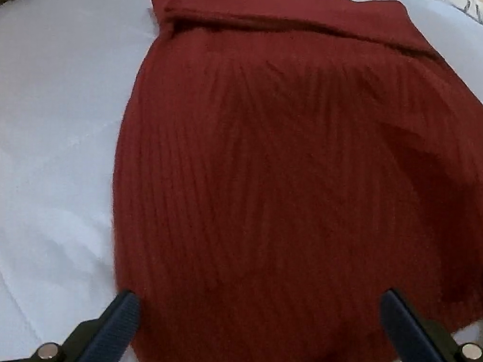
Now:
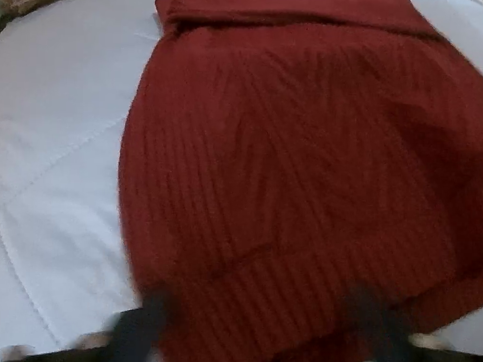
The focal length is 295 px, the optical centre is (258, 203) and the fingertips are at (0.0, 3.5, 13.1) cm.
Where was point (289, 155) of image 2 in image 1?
[285, 171]
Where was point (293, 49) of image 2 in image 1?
[292, 61]
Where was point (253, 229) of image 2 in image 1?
[246, 245]
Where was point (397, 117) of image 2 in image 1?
[392, 141]
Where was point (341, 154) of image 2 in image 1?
[337, 173]
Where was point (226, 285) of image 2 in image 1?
[220, 303]
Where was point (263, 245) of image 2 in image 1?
[257, 262]
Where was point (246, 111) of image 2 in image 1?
[242, 123]
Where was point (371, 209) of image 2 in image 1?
[364, 230]
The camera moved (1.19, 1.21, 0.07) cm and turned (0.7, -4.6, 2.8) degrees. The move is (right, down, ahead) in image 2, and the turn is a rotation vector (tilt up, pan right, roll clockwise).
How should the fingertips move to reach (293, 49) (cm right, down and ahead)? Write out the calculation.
Match in image 1: (292, 61)
Lens distortion: too large to triangulate
Estimated depth ~ 23.3 cm
Right of the camera ~ 3.1 cm
Down from the camera ~ -13.6 cm
From the fingertips = (right, down, depth) - fingertips = (3.1, -13.6, 23.3) - (0.0, 3.5, 13.1) = (3.1, -17.1, 10.2) cm
Between the fingers? no
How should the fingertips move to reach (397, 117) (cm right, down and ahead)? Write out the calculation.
Match in image 1: (392, 141)
Lens distortion: too large to triangulate
Estimated depth ~ 19.1 cm
Right of the camera ~ 10.1 cm
Down from the camera ~ -6.3 cm
From the fingertips = (right, down, depth) - fingertips = (10.1, -6.3, 19.1) - (0.0, 3.5, 13.1) = (10.1, -9.8, 6.0) cm
Between the fingers? no
